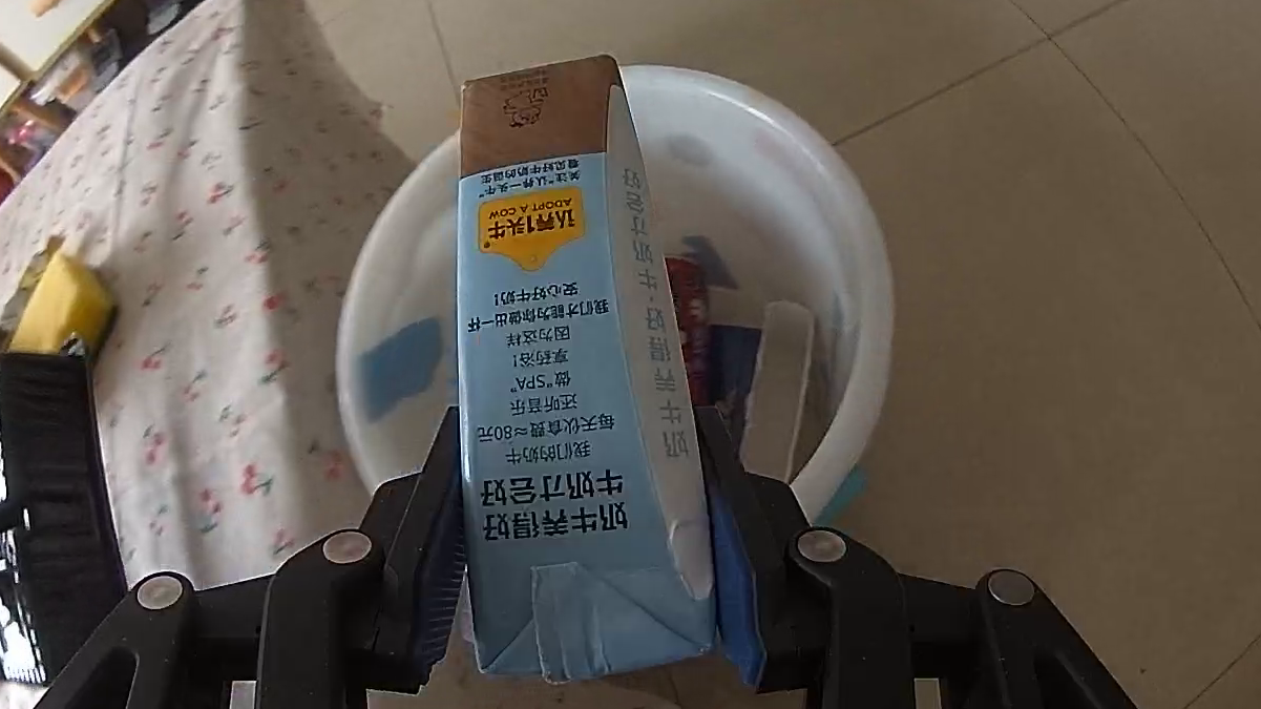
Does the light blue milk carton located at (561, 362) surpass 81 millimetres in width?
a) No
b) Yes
a
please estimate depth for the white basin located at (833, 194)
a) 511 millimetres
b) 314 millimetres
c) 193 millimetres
c
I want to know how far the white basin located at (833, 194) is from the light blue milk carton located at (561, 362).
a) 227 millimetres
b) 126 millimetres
b
